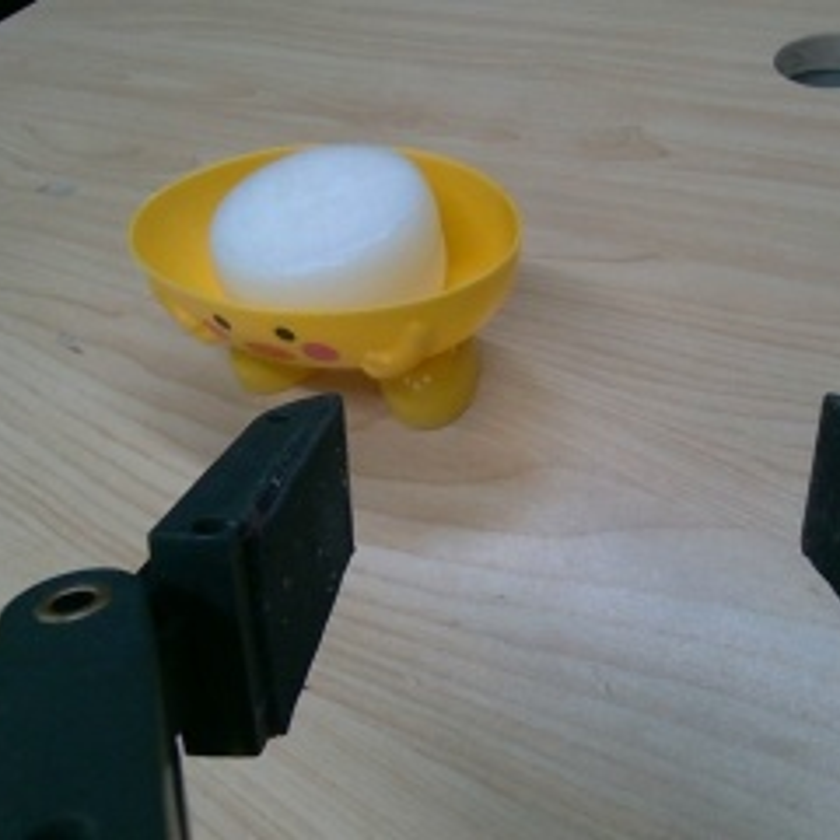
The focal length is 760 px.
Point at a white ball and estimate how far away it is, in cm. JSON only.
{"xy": [323, 232], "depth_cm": 20.1}
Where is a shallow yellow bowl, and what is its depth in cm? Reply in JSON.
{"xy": [400, 341], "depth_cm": 19.9}
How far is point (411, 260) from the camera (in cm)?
20.7
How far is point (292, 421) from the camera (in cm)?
9.1
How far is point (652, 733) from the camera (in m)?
0.171
